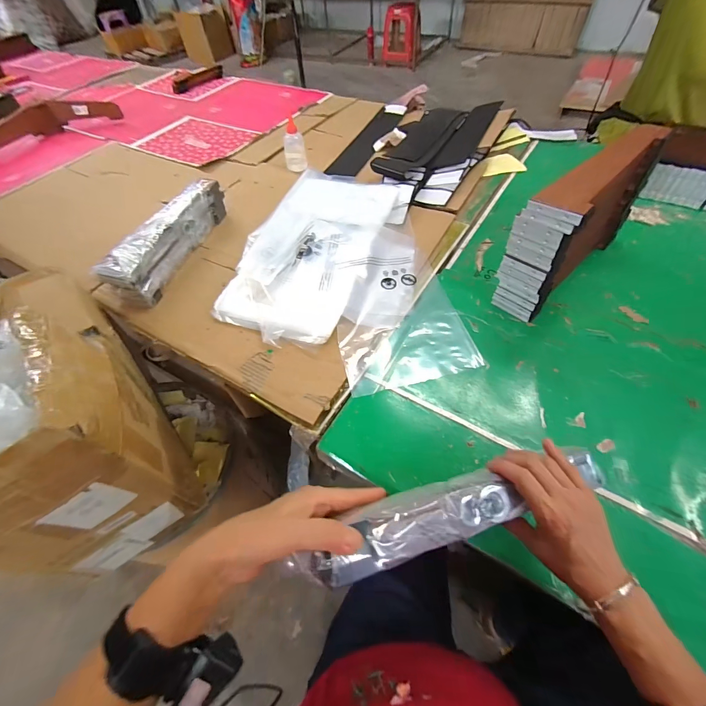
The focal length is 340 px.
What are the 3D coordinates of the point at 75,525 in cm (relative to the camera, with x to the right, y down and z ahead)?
(-36.9, 22.9, 45.6)

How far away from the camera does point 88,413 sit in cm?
42.1

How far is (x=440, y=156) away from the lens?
960 mm

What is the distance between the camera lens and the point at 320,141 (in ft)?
3.481

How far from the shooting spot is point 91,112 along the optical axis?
3.971 ft

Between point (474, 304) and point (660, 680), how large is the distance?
54.4 cm

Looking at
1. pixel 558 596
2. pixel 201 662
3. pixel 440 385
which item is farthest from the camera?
pixel 440 385

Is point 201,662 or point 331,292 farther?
point 331,292

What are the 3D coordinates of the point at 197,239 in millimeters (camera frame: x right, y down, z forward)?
(-369, -269, 817)

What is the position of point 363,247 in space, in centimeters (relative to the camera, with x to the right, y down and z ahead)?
(2.3, -23.4, 76.3)

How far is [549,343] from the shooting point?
61.9cm

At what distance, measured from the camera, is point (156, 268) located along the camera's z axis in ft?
2.389

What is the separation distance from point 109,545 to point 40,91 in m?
1.889

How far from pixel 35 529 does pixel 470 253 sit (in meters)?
0.862

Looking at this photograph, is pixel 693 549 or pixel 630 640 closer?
pixel 630 640

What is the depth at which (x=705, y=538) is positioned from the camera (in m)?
0.430

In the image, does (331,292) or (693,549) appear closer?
(693,549)

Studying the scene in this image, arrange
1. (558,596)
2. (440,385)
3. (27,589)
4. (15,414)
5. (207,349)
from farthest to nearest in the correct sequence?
(27,589) → (207,349) → (440,385) → (558,596) → (15,414)

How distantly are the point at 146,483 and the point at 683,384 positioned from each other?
828 mm

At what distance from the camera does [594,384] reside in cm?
56.2

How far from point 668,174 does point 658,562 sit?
0.799m

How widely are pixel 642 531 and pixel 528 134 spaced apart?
104.9cm

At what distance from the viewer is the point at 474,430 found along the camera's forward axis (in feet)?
1.779
